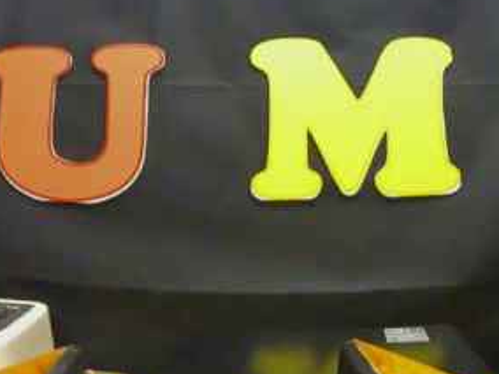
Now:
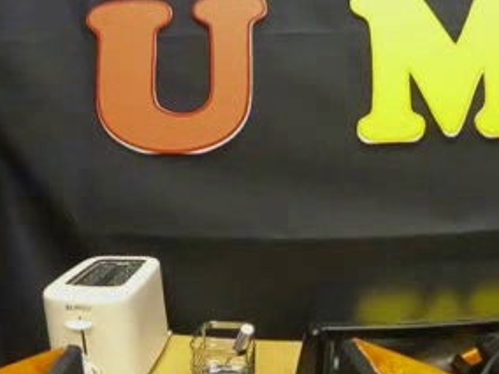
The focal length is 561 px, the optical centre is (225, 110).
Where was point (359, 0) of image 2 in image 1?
[260, 53]
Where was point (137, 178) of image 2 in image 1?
[33, 224]
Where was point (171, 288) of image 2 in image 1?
[60, 334]
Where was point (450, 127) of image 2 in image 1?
[348, 185]
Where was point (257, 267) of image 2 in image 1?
[147, 318]
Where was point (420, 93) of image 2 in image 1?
[318, 151]
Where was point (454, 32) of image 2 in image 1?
[357, 87]
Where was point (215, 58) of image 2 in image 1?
[111, 109]
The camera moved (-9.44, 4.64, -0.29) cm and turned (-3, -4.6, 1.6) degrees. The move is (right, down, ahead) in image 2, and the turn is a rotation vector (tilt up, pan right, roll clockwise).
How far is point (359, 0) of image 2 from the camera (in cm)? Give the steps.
Same point in image 1: (260, 53)
Lens distortion: too large to triangulate
Estimated depth ≈ 86.0 cm
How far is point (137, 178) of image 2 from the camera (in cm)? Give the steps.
Same point in image 1: (33, 224)
Lens distortion: too large to triangulate
Estimated depth ≈ 87.0 cm
